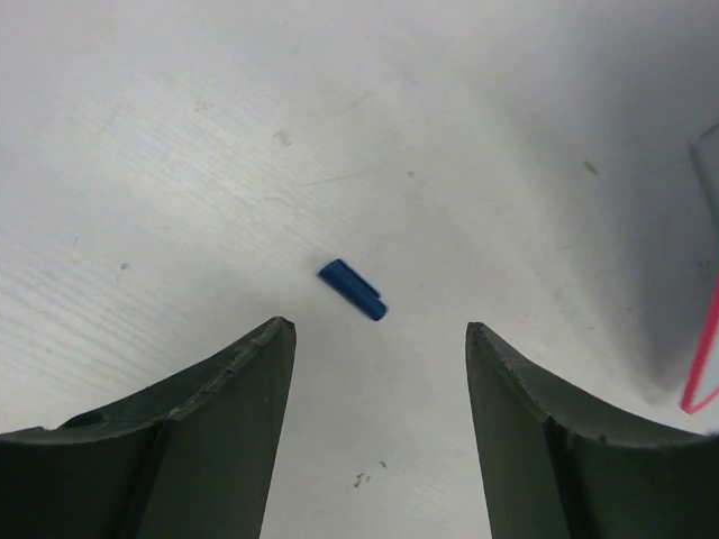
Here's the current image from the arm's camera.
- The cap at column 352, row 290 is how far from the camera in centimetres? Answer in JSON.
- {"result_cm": 26.4}
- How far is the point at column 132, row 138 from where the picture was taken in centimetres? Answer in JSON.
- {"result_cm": 23.6}
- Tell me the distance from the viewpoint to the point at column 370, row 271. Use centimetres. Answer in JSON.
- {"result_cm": 27.0}
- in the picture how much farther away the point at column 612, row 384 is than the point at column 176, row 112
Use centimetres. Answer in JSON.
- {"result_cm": 8.0}
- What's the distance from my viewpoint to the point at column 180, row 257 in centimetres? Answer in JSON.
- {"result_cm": 24.5}
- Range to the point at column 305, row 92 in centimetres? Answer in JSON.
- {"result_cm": 25.5}
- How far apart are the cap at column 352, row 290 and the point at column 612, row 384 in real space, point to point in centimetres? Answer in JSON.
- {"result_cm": 19.9}
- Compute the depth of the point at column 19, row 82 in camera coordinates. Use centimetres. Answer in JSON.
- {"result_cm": 22.3}
